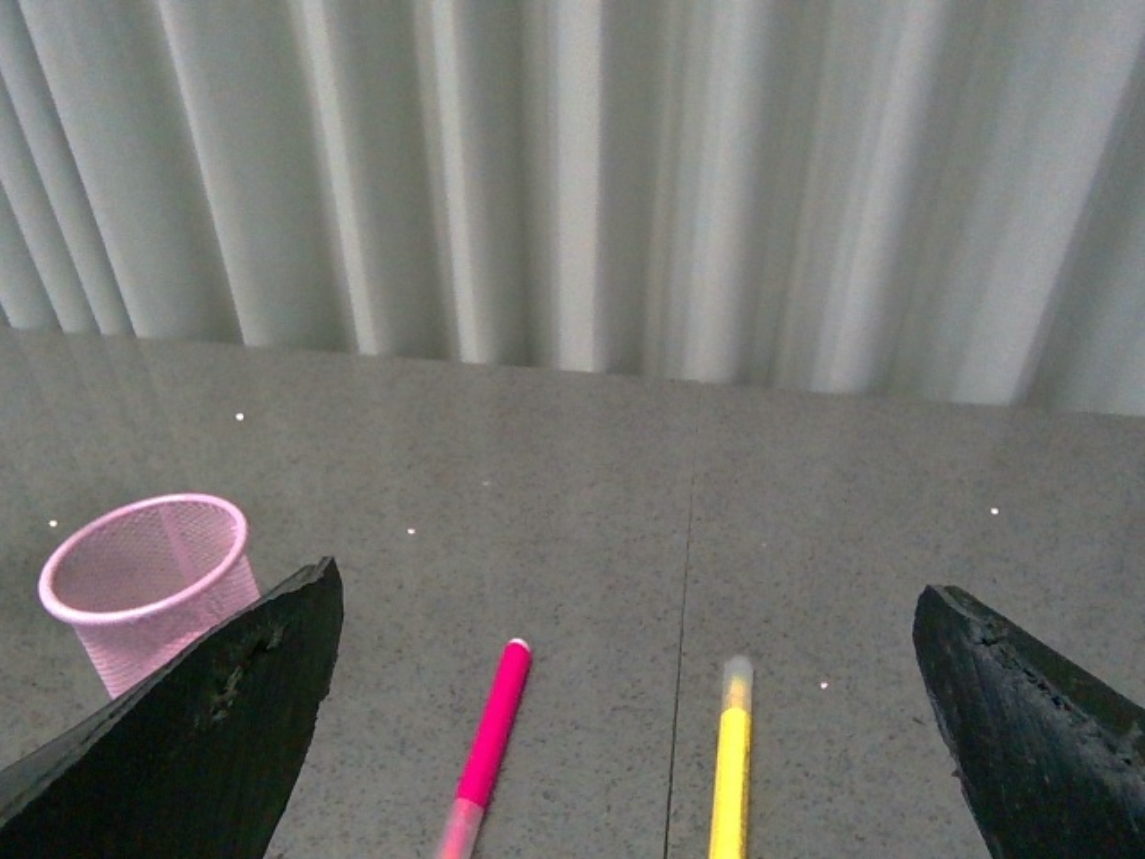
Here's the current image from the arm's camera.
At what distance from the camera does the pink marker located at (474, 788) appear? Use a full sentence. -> The pink marker located at (474, 788) is at a depth of 325mm.
